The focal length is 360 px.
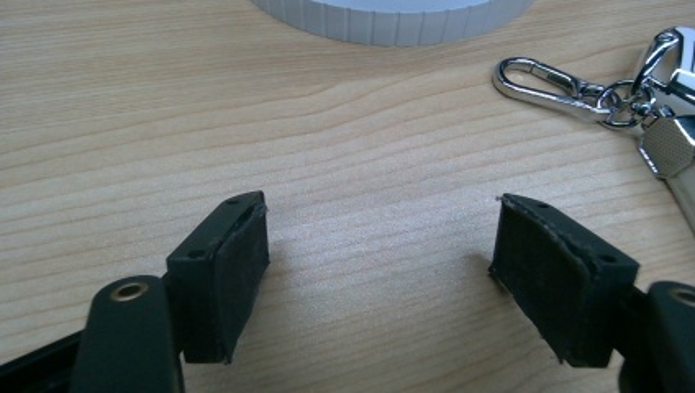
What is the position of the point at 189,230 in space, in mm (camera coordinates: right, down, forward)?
(-49, 11, 111)

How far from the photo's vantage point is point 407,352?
0.094m

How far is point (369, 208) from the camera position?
0.376 ft

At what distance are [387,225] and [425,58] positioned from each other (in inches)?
3.14

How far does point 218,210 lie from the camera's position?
0.265 ft

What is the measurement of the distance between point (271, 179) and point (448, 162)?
2.41 inches

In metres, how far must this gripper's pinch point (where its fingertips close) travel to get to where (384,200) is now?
0.007

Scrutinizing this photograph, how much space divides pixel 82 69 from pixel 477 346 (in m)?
0.179

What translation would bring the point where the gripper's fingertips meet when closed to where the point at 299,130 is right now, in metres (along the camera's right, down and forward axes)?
(-0.028, -0.031, 0.018)

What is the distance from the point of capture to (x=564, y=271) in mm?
67

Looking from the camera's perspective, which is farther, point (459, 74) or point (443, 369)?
point (459, 74)

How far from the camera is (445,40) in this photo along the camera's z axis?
153mm

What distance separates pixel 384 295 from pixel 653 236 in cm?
8.7

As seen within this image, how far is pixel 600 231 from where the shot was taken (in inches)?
4.36

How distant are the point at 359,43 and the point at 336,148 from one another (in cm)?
5.6

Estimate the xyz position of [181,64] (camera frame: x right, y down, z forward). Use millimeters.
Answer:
(-69, -55, 147)

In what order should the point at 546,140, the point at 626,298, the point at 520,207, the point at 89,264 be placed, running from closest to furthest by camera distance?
the point at 626,298 → the point at 520,207 → the point at 89,264 → the point at 546,140

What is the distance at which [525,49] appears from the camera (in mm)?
152

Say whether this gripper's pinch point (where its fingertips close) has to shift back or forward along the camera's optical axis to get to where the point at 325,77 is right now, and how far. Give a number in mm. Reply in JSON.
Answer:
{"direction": "forward", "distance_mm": 31}

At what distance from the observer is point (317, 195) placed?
11.7 cm

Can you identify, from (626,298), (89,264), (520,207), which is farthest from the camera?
(89,264)

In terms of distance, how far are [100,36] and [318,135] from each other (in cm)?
11.3

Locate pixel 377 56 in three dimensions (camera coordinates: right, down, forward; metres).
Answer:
(0.013, -0.059, 0.150)

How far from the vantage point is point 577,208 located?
0.114m

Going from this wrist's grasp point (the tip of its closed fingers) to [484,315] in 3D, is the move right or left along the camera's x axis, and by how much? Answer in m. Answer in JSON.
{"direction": "right", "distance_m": 0.028}

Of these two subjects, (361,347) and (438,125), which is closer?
(361,347)

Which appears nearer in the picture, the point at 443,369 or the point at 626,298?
the point at 626,298
